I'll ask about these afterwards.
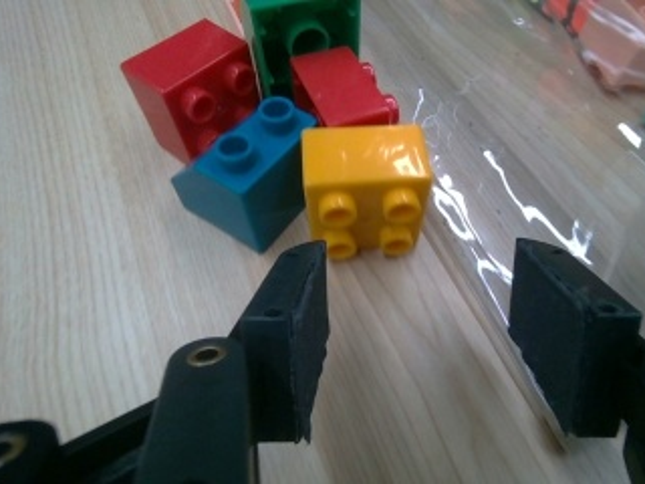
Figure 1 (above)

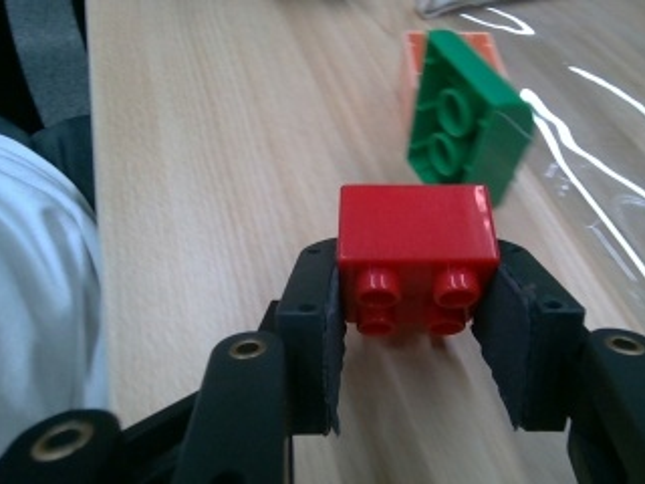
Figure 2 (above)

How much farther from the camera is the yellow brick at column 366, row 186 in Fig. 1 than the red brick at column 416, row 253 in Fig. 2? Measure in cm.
2.8

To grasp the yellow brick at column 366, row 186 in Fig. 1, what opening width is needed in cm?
3.1

